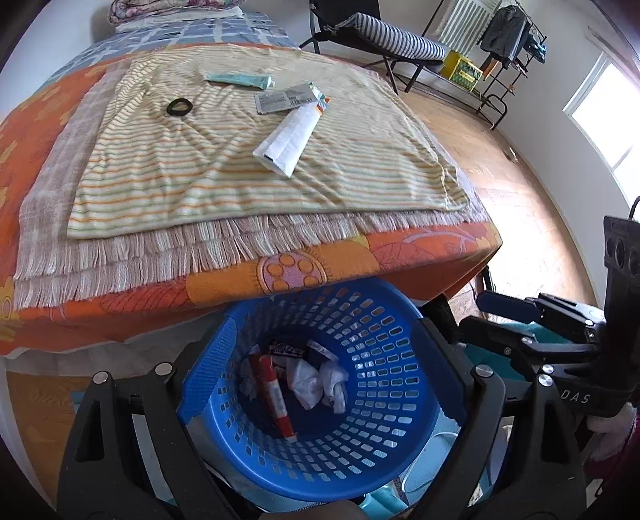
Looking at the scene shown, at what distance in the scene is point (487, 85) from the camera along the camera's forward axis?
168.3 centimetres

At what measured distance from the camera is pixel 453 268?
0.330 metres

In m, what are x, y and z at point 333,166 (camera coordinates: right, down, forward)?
(0.013, -0.091, 0.248)

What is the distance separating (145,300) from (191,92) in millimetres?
278

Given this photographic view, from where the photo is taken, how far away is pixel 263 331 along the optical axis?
37.9 centimetres

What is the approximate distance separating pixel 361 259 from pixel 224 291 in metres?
0.118

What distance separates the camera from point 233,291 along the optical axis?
0.165m

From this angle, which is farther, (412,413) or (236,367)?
(236,367)

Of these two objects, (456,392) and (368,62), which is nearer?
(456,392)

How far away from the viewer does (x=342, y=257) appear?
0.688 feet

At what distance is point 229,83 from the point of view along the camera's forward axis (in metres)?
0.280

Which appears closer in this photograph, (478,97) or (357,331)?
(357,331)

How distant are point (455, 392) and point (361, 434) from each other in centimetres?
29.1

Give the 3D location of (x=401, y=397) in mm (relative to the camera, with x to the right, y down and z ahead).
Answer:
(104, 187, 268)

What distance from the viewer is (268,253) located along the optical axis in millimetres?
189

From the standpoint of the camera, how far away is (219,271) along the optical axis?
16.8 cm

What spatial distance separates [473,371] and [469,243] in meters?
0.280

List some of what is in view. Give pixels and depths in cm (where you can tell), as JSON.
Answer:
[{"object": "long white carton", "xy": [292, 135], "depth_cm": 23.4}, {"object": "red box", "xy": [271, 392], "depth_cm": 31.6}, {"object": "silver sachet", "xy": [287, 97], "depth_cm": 27.8}, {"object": "black ring", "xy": [179, 107]}, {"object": "blue basket", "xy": [380, 320], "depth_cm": 30.4}, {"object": "folding chair", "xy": [380, 36]}]
